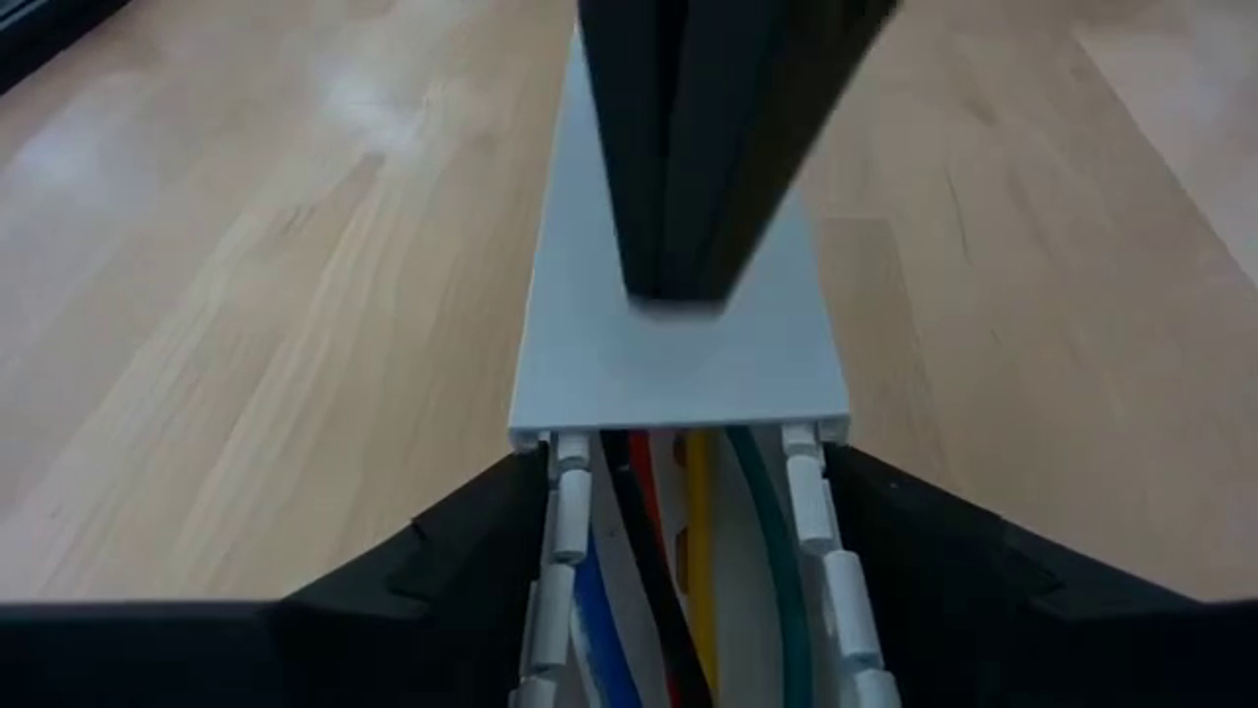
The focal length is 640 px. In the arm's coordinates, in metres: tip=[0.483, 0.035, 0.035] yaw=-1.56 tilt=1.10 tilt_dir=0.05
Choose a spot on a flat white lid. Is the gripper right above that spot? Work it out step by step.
Flat white lid: at (677, 364)
Spot straight below the gripper: (692, 470)
Gap right in the image ≈ -0.002 m
Gap up in the image ≈ 0.007 m
Image right, in the arm's axes = (cos(yaw), sin(yaw)) = (cos(-1.56), sin(-1.56)) = (0.011, -1.000)
Image up, in the arm's axes = (-sin(yaw), cos(yaw)) = (1.000, 0.011)
Move = gap right * image right + gap up * image up = -0.002 * (0.011, -1.000) + 0.007 * (1.000, 0.011) = (0.007, 0.002) m
New position = tip + move = (0.483, 0.035) + (0.007, 0.002) = (0.490, 0.037) m
Length of the move = sqrt(0.007^2 + 0.002^2) = 0.007 m
Lined up (within 0.02 m)? 0.007 < 0.02, so yes
